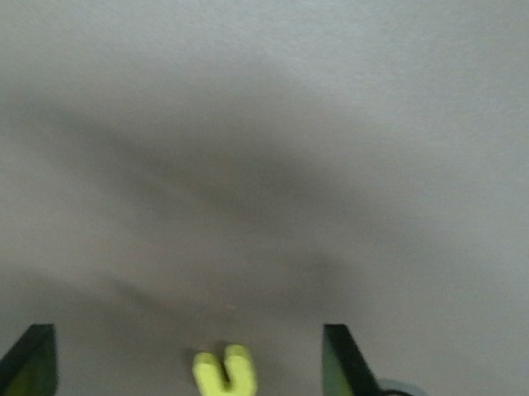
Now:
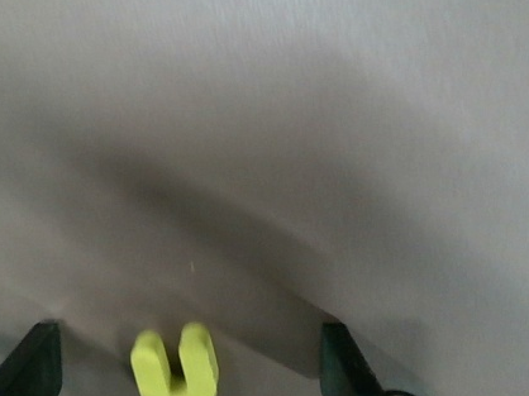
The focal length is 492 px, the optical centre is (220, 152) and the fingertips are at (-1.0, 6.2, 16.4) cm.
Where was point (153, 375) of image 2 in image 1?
[211, 380]
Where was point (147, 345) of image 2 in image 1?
[204, 362]
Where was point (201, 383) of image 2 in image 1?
[244, 382]
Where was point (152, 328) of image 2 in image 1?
[204, 348]
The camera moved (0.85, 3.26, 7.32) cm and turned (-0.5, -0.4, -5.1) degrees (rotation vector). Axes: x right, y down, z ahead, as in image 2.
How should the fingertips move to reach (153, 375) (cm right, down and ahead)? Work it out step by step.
Same point in image 1: (211, 380)
Lens distortion: small
Without the rotation = (211, 380) rotated by (0.5, 0.4, 5.1) degrees = (195, 373)
Disparity in x = 195 − 153 = 42 px
Pixels from centre = 195 − 220 = -25 px
Depth = (focal length × move right − pixels from centre × move ahead) ÷ disparity = (492 × 0.85 − (-25) × 7.32) ÷ 42 = (418.2 − (-183)) ÷ 42 = 601.2 ÷ 42 = 14.3 cm
Right of the camera = (x − centre x) × depth ÷ focal length = (153 − 220) × 14.3 ÷ 492 = -1.9 cm
Down from the camera = (y − centre y) × depth ÷ focal length = (375 − 152) × 14.3 ÷ 492 = 6.5 cm
From the fingertips = (right, down, depth) − fingertips = (-1.9, 6.5, 14.3) − (-1.0, 6.2, 16.4) = (-0.9, 0.3, -2.1) cm
Is that point where the fingertips would close? yes
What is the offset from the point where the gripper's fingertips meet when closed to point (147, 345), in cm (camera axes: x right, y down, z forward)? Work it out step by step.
Same point in image 1: (204, 362)
Lens distortion: small
Without the rotation = (204, 362) rotated by (0.5, 0.4, 5.1) degrees = (189, 355)
Disparity in x = 189 − 147 = 42 px
Pixels from centre = 189 − 220 = -31 px
Depth = (focal length × move right − pixels from centre × move ahead) ÷ disparity = (492 × 0.85 − (-31) × 7.32) ÷ 42 = (418.2 − (-226.92)) ÷ 42 = 645.12 ÷ 42 = 15.4 cm
Right of the camera = (x − centre x) × depth ÷ focal length = (147 − 220) × 15.4 ÷ 492 = -2.3 cm
Down from the camera = (y − centre y) × depth ÷ focal length = (345 − 152) × 15.4 ÷ 492 = 6.0 cm
From the fingertips = (right, down, depth) − fingertips = (-2.3, 6.0, 15.4) − (-1.0, 6.2, 16.4) = (-1.3, -0.2, -1.0) cm
Is that point where the fingertips would close? yes
